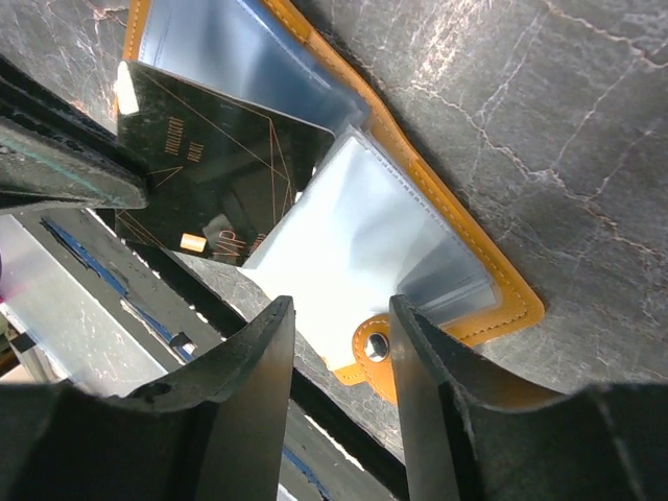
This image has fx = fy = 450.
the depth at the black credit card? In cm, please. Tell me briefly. Measured from the camera, the black credit card is 13.9 cm away.
